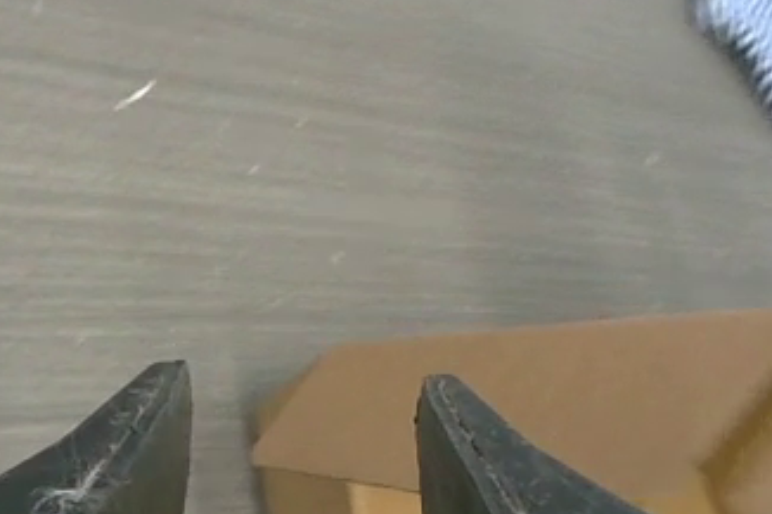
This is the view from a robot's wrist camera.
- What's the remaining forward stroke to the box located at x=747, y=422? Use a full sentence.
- Along the tool axis, the box located at x=747, y=422 sits beyond the tool tip by 0.5 cm.
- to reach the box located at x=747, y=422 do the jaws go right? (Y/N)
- Y.
